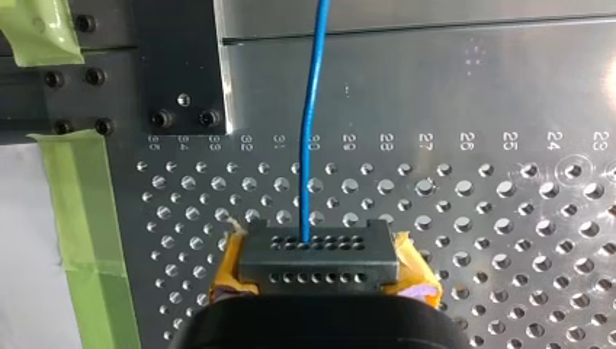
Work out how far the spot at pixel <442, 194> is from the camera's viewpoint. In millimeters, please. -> 233 mm.
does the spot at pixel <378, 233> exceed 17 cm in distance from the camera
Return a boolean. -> False
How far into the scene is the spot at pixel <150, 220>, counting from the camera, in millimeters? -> 282 mm.
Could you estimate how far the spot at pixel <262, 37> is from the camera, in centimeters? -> 23.3 cm.
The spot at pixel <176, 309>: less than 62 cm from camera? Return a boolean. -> True
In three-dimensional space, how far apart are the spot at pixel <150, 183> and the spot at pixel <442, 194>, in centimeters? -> 17.6 cm.
